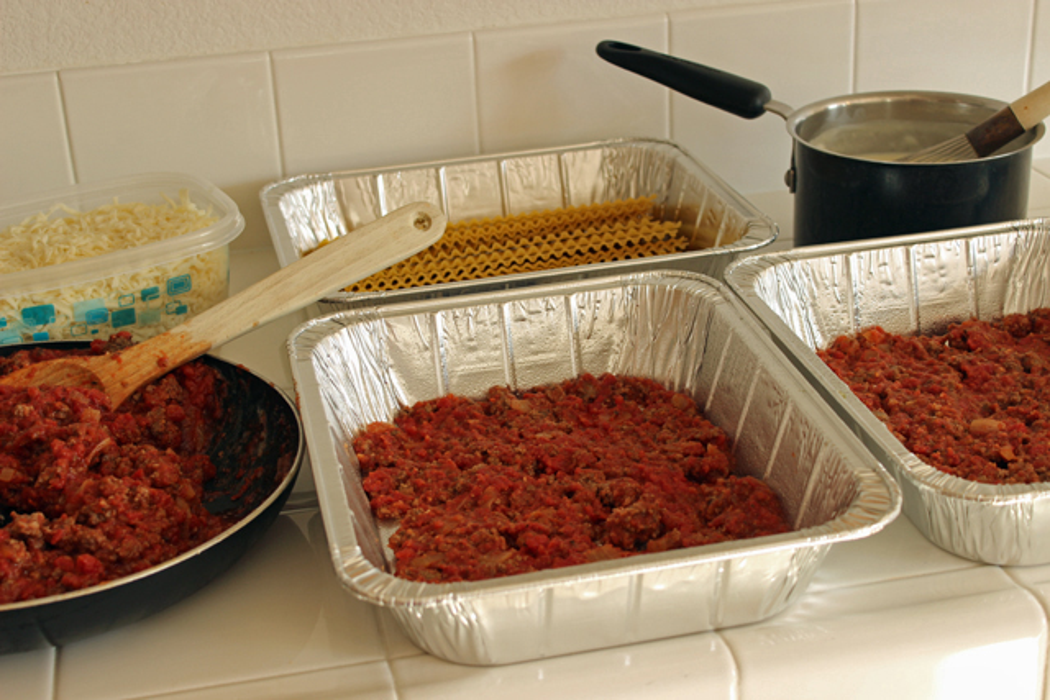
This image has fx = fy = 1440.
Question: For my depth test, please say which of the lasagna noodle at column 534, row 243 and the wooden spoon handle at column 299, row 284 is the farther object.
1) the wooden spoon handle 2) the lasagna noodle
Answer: 2) the lasagna noodle

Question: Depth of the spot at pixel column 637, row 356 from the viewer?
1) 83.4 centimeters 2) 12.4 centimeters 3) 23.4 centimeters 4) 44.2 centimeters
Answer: 1) 83.4 centimeters

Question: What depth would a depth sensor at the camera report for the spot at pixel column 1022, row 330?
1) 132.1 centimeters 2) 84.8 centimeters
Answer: 2) 84.8 centimeters

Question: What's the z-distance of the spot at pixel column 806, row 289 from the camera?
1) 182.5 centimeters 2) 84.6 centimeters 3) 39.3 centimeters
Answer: 2) 84.6 centimeters

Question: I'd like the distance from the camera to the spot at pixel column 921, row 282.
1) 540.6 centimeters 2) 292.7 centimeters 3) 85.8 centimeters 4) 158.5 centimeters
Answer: 3) 85.8 centimeters

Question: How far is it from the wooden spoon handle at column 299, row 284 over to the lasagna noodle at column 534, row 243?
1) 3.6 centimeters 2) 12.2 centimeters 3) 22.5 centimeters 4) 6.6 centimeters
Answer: 3) 22.5 centimeters

